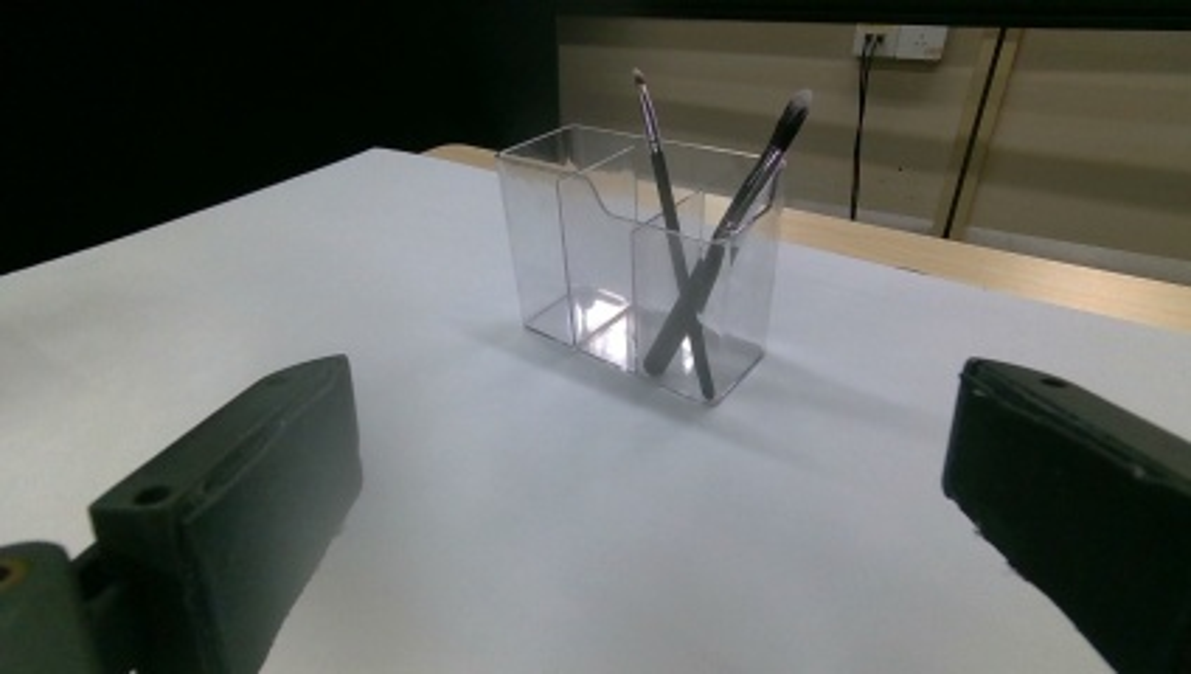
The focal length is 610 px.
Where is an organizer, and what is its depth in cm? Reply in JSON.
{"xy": [619, 273], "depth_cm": 27.7}
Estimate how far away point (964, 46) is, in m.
1.19
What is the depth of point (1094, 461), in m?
0.07
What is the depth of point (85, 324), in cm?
38.7
